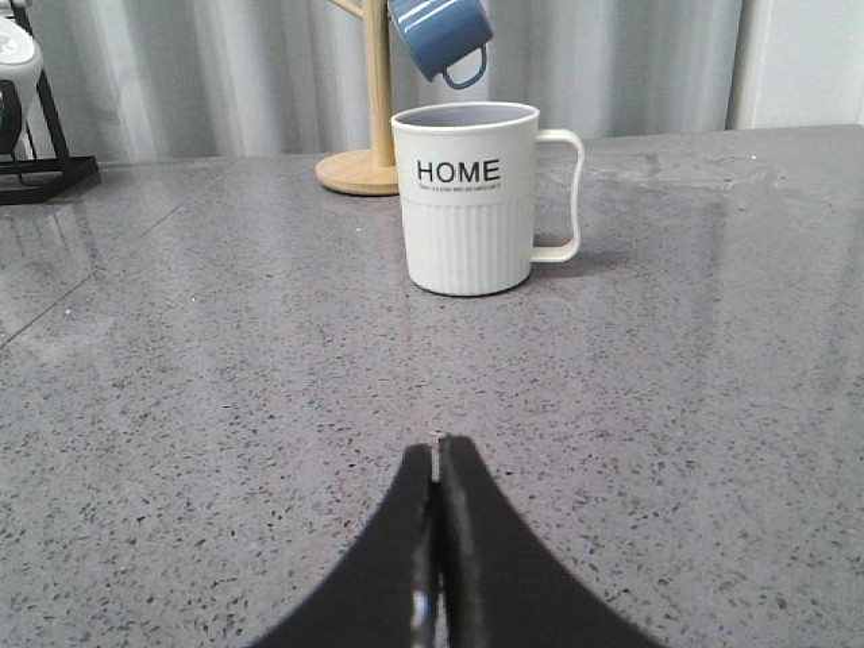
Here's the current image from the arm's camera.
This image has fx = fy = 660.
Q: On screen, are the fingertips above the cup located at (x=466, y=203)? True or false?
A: false
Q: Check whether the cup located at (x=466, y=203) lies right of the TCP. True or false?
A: true
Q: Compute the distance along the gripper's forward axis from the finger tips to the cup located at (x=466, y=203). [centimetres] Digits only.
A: 26.0
